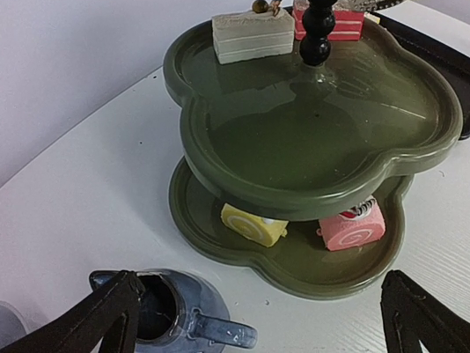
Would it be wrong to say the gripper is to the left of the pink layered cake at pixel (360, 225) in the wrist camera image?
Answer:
No
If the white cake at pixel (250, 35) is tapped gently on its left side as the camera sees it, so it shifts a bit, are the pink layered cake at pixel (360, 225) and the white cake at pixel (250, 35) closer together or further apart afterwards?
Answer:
Closer together
